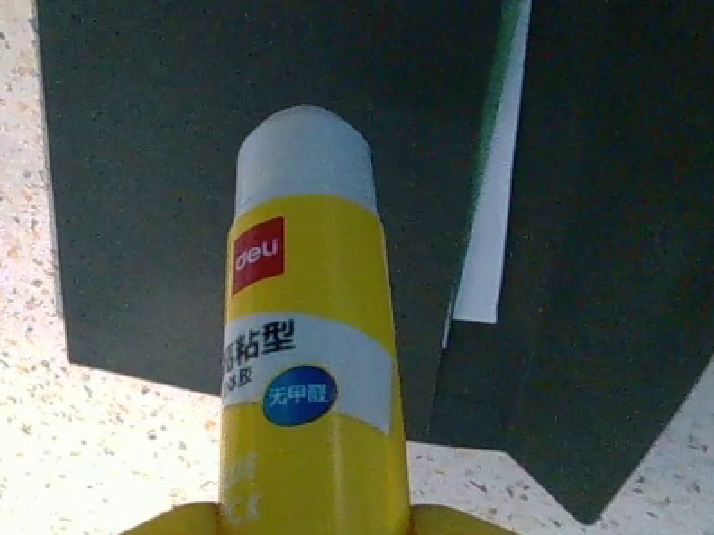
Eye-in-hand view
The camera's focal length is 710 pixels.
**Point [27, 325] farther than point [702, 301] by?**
Approximately 43 mm.

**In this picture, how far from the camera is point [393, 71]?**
Approximately 151 mm.

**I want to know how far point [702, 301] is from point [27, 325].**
Approximately 178 mm.

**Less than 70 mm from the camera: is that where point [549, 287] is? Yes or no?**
No.

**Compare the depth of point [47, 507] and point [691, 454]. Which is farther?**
Point [47, 507].

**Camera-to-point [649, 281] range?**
Approximately 159 mm.

